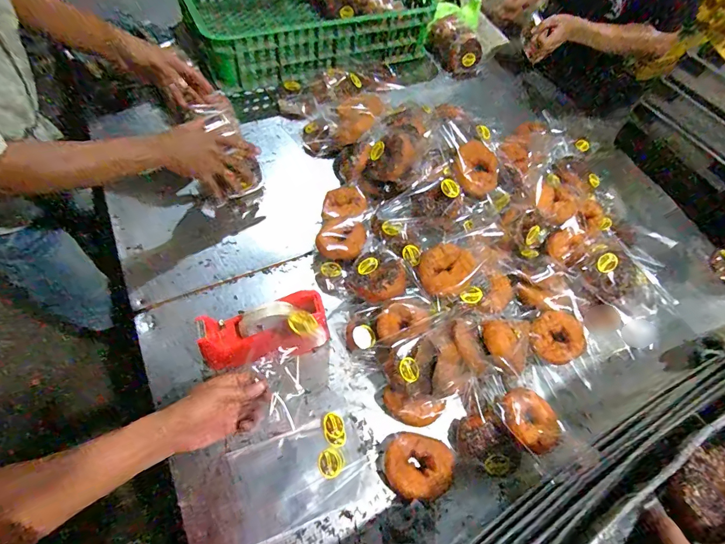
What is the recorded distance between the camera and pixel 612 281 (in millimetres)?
732

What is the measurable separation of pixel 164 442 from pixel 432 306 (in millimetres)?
433

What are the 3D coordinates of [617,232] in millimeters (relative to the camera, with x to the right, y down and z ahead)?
(581, -89, 870)

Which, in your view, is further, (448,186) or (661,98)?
(661,98)

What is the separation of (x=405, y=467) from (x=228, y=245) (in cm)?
52.3

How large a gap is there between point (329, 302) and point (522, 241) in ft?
1.30

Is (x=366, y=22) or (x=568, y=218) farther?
(x=366, y=22)

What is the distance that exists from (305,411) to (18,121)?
67.3 cm

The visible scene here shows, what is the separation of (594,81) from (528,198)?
0.61 metres

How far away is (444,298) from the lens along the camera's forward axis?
67.4cm

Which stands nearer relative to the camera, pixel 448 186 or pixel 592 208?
pixel 448 186

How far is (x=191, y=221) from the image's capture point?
0.84 metres

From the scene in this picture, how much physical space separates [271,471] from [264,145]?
0.70 metres

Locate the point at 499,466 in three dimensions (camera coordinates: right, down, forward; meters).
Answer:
(0.214, 0.302, 0.597)

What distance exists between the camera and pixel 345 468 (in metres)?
0.60

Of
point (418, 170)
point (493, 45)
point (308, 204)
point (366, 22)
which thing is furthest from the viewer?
point (493, 45)

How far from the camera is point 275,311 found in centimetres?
60.6

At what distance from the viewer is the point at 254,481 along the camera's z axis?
0.60m

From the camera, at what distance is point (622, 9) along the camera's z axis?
103.4 cm

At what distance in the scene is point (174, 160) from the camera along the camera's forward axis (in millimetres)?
773

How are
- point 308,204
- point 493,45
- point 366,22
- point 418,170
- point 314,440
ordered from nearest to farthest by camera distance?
point 314,440 → point 418,170 → point 308,204 → point 366,22 → point 493,45

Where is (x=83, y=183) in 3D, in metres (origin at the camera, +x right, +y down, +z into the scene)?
(-0.492, -0.156, 0.723)

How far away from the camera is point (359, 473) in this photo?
1.971 feet
